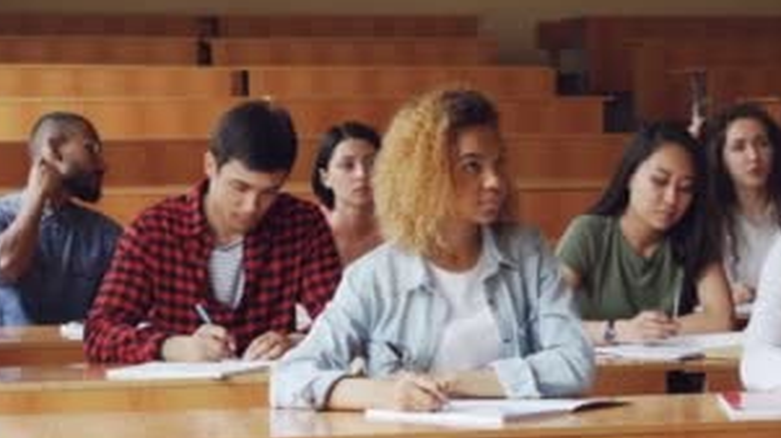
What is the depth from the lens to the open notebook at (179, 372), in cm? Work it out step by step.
Opposite edges: (104, 373), (269, 369)
True size across the line of sight ≈ 28.6 cm
Size in pixels = √((269 - 104)² + (373 - 369)²) = 165 px
Focal length ≈ 2330 px
Depth = focal length · true size / size in pixels = 2330 · 28.6 / 165 = 403.9 cm
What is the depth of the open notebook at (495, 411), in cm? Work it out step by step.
Opposite edges: (364, 414), (624, 405)
True size across the line of sight ≈ 37.6 cm
Size in pixels = √((624 - 364)² + (414 - 405)²) = 260 px
Depth = focal length · true size / size in pixels = 2330 · 37.6 / 260 = 337.0 cm
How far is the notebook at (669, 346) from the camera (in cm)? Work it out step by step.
Opposite edges: (596, 355), (741, 340)
True size across the line of sight ≈ 28.8 cm
Size in pixels = √((741 - 596)² + (355 - 340)²) = 146 px
Depth = focal length · true size / size in pixels = 2330 · 28.8 / 146 = 459.6 cm
